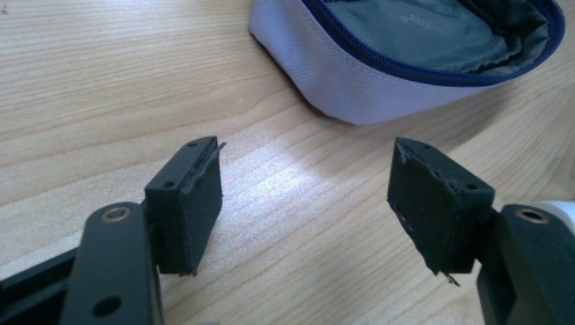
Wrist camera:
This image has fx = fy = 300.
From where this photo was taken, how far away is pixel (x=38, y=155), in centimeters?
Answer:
10.6 cm.
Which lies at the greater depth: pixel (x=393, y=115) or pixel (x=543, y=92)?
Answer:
Pixel (x=543, y=92).
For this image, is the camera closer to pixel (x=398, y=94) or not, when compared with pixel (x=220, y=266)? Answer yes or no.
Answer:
No.
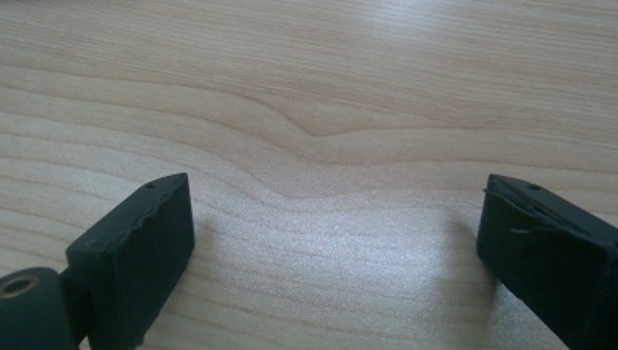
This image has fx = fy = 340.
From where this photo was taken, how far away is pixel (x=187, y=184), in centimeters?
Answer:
8.5 cm.
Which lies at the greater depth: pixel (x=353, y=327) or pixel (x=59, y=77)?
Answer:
Pixel (x=59, y=77).
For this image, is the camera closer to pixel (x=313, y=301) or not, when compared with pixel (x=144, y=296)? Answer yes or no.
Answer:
No.
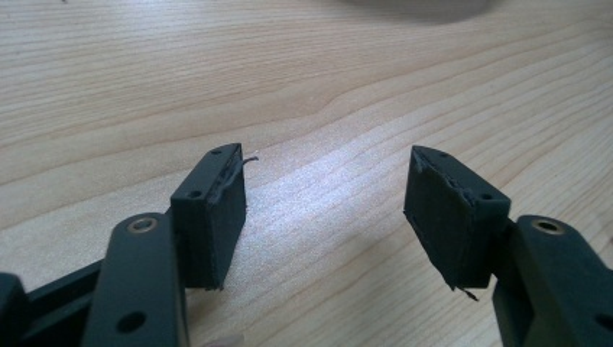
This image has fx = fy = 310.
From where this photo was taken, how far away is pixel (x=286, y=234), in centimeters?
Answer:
10.7 cm.
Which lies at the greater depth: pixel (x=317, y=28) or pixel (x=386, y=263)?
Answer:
Pixel (x=317, y=28).
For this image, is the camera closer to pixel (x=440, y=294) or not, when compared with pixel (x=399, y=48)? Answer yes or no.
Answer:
Yes.
